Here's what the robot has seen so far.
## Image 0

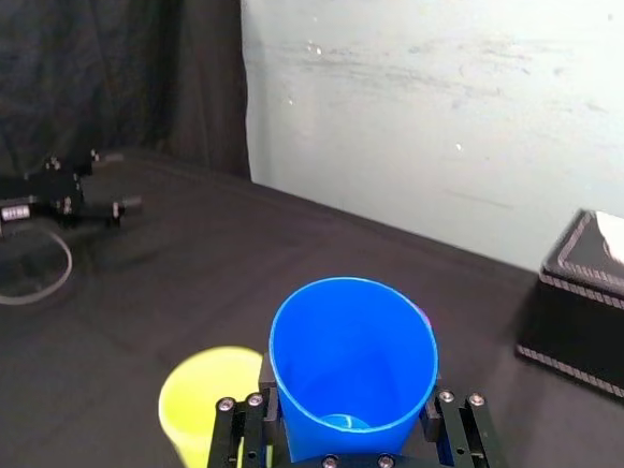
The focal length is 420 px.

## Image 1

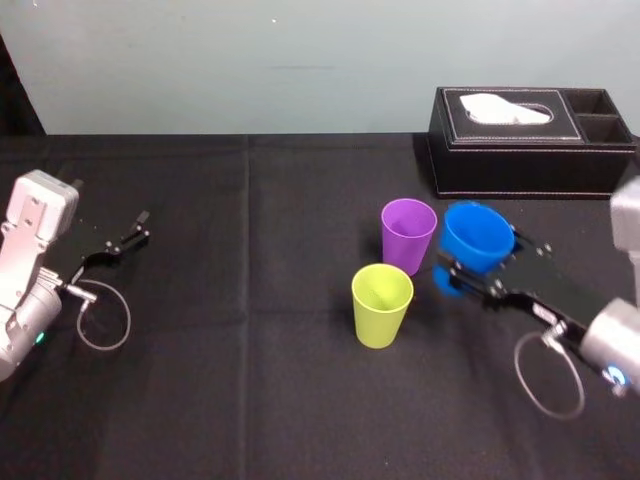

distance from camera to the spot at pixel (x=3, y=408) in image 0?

Estimated at 0.32 meters.

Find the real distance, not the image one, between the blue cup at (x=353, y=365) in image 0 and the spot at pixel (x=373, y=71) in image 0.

It's about 0.71 meters.

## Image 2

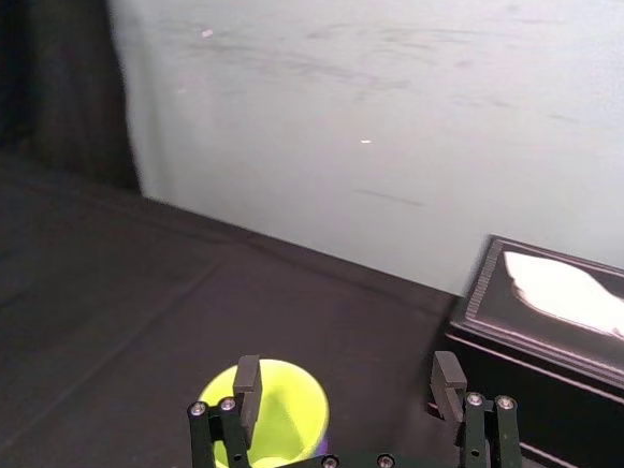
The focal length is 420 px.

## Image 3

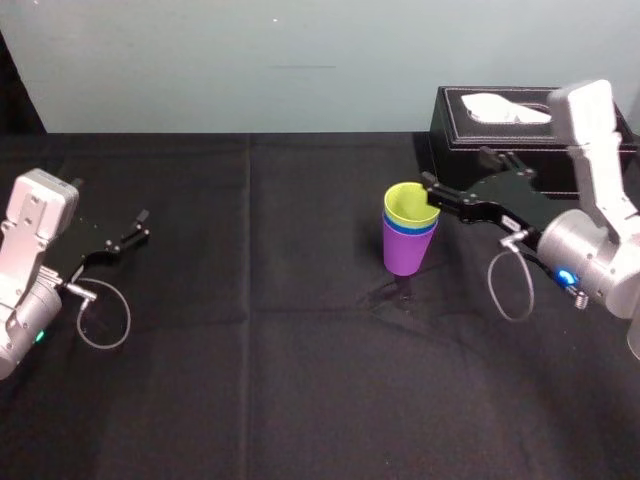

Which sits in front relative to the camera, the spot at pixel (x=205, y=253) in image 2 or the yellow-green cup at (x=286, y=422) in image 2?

The yellow-green cup at (x=286, y=422) in image 2 is closer.

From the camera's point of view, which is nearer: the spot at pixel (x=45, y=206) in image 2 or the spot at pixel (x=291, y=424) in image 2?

The spot at pixel (x=291, y=424) in image 2 is nearer the lens.

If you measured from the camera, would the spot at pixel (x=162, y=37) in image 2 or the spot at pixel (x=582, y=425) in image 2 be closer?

Looks like the spot at pixel (x=582, y=425) in image 2.

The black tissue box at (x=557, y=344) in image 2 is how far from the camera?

Somewhere near 0.25 meters.

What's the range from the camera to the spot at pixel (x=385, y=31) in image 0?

About 0.74 meters from the camera.

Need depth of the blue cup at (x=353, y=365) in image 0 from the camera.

It's about 0.19 meters away.

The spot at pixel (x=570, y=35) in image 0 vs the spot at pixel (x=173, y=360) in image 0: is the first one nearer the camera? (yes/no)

No.

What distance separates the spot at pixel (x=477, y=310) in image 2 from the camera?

Its depth is about 0.28 meters.

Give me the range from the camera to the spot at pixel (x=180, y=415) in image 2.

I'd estimate 0.32 meters.

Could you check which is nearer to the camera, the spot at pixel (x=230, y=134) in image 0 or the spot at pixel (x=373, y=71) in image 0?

Pretty sure it's the spot at pixel (x=373, y=71) in image 0.

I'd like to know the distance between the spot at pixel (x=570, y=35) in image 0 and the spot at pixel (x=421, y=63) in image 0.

The distance is about 0.23 meters.

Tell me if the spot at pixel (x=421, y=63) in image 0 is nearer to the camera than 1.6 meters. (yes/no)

Yes.

